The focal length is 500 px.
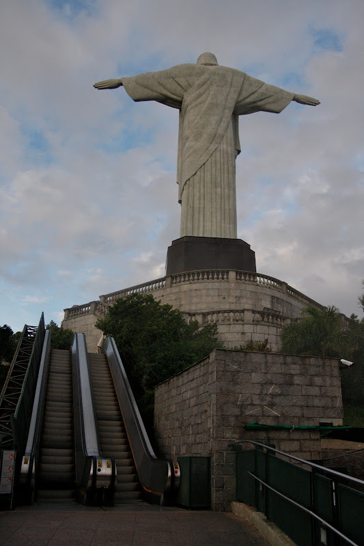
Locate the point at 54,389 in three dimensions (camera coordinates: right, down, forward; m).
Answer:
(-4.27, 3.92, 16.81)

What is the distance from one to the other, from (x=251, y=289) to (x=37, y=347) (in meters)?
13.0

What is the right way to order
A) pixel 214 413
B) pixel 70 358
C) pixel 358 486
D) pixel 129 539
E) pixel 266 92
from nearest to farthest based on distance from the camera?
pixel 129 539, pixel 214 413, pixel 358 486, pixel 70 358, pixel 266 92

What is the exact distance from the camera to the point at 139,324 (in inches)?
846

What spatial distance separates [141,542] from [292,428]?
15.2 feet

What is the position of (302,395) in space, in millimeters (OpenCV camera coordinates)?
(2542, 2593, 10570)

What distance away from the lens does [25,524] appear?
728 centimetres

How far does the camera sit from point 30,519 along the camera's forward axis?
7770mm

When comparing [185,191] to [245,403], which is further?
[185,191]

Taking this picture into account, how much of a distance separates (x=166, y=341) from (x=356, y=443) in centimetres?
945

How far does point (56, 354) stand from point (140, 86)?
20056mm

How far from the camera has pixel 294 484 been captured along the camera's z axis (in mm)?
6223

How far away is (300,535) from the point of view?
575 centimetres

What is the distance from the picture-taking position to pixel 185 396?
12242 mm

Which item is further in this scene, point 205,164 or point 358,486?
point 205,164

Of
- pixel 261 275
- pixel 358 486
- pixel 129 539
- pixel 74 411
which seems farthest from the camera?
pixel 261 275

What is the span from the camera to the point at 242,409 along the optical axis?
9.97 metres

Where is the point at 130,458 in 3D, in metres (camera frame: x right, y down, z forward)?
(-1.34, 4.79, 12.92)

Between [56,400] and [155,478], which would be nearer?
[155,478]

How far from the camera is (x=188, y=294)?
27766mm

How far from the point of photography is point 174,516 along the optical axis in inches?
321

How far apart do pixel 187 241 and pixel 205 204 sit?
293 cm

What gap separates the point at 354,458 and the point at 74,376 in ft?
31.9
